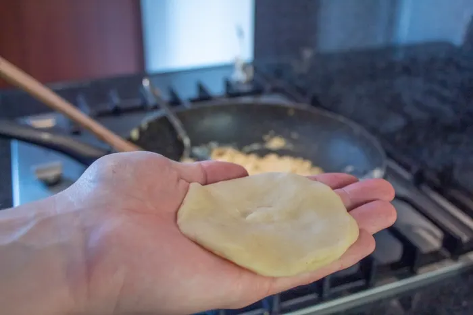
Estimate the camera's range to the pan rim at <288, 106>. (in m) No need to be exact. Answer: 0.87 m
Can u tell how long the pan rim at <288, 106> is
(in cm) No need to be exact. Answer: 26 cm
